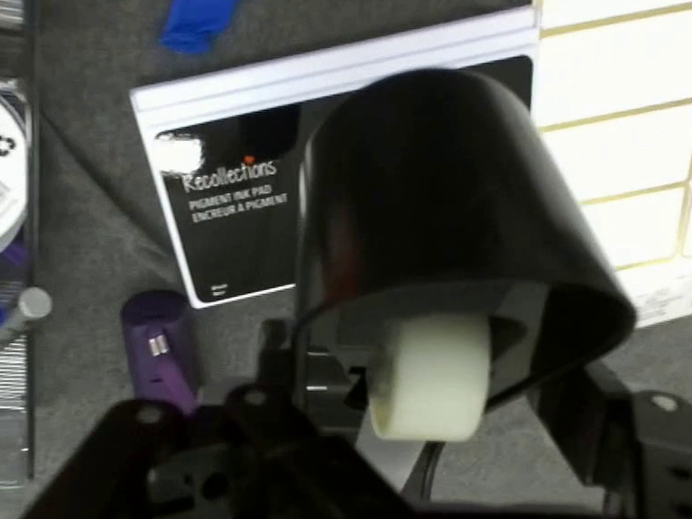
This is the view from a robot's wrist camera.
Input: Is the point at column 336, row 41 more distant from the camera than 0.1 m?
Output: yes
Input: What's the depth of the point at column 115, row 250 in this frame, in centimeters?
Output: approx. 35.6 cm
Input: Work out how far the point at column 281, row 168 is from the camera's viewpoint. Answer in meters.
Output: approx. 0.344 m
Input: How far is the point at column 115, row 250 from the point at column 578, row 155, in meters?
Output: approx. 0.262 m
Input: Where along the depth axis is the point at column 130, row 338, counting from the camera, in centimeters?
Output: approx. 34.3 cm
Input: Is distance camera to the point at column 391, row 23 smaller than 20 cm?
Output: no
